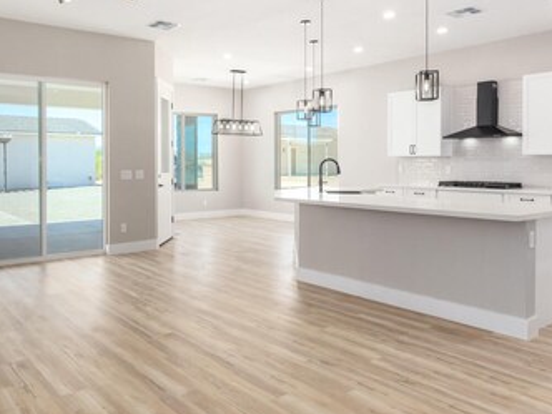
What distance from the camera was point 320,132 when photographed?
11.1 meters

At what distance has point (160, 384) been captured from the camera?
115 inches

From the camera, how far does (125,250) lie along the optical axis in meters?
6.78

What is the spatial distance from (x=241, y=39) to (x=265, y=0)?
1.66 m

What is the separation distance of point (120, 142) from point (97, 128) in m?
0.38

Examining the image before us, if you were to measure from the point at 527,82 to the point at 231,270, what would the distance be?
4.64m

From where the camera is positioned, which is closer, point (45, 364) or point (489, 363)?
point (45, 364)

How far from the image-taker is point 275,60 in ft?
27.9

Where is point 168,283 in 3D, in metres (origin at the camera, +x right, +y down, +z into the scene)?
(-1.18, 0.82, 5.27)

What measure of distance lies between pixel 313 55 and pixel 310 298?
15.3ft

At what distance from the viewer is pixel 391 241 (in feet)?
15.7

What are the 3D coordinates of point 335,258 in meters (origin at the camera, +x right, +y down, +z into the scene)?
(0.56, 0.51, 5.27)

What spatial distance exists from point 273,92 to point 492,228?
775 cm

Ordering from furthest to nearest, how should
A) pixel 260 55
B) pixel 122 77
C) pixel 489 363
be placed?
1. pixel 260 55
2. pixel 122 77
3. pixel 489 363

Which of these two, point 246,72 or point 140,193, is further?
point 246,72

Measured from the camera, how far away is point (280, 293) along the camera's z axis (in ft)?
16.6

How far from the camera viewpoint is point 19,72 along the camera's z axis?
5.59m

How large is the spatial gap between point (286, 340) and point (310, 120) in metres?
3.34

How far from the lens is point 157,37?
22.1 ft

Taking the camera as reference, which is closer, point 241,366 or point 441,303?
point 241,366

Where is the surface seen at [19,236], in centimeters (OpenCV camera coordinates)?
(-339, 41, 602)

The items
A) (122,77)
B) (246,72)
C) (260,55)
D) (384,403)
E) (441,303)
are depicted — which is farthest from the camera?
(246,72)

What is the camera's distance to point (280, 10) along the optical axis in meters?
5.69
